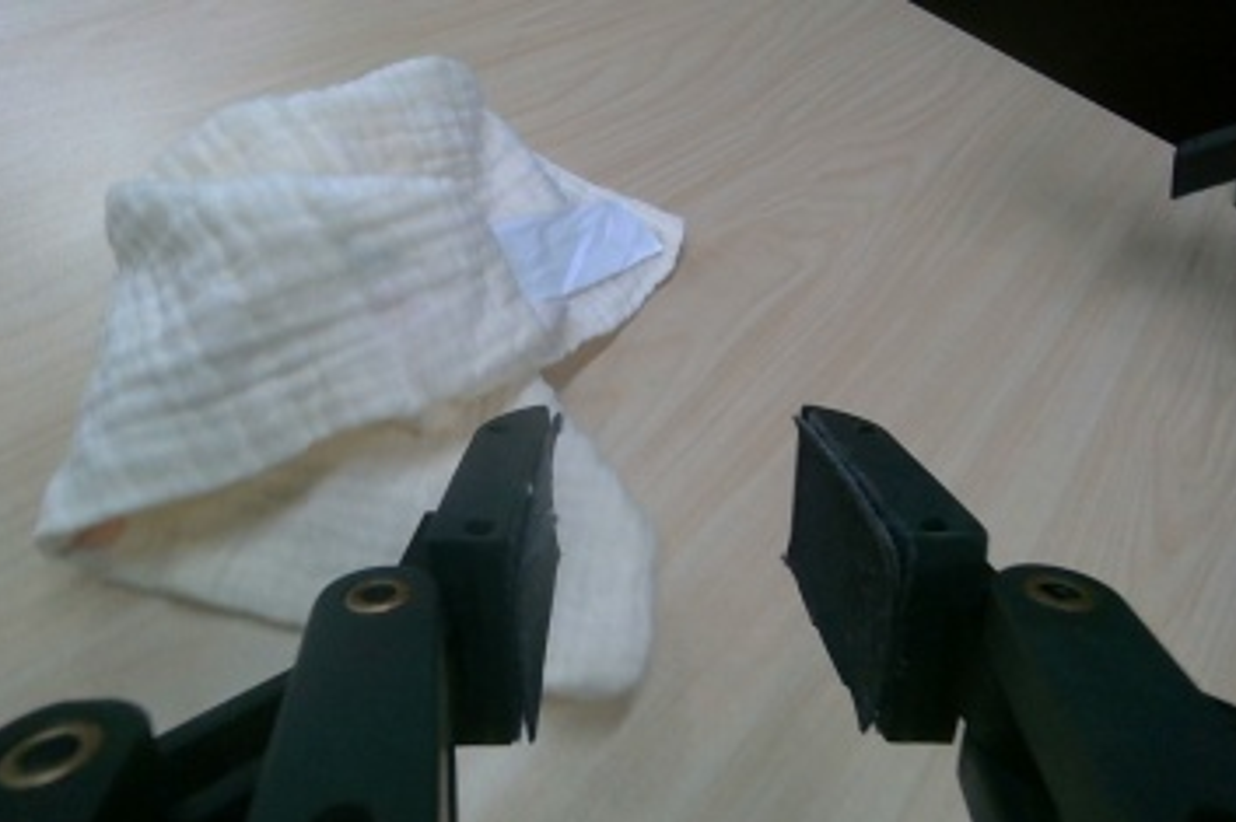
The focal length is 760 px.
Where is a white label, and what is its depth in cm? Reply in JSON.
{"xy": [572, 250], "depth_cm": 26.1}
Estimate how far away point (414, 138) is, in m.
0.230
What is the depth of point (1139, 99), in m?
0.509
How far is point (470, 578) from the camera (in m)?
0.073
